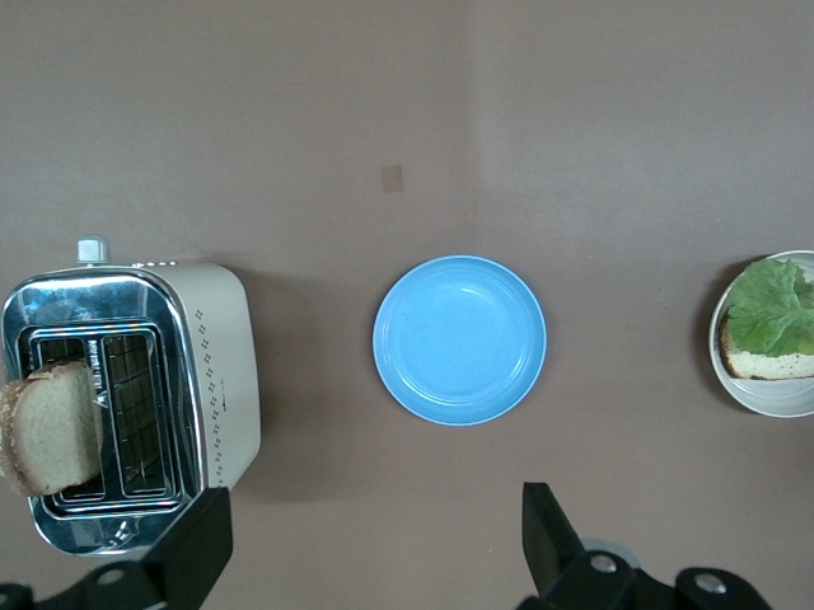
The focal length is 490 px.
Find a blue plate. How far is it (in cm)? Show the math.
Position in the image: (459, 331)
Opposite edges: (399, 401), (520, 279)
Span in the image = √((520 - 399)² + (401 - 279)²) = 172 px
Real span ≈ 19.8 cm
Depth = focal length × real span / span in the image = 490 × 19.8 / 172 = 56.4 cm
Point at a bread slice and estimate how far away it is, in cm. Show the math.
Position in the image: (48, 418)
Opposite edges: (47, 367), (51, 493)
Span in the image = √((51 - 47)² + (493 - 367)²) = 126 px
Real span ≈ 9.9 cm
Depth = focal length × real span / span in the image = 490 × 9.9 / 126 = 38.5 cm
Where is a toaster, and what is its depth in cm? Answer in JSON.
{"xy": [159, 331], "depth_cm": 39.9}
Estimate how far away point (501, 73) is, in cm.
55.2
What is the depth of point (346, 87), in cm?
55.1
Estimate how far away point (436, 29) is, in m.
0.55
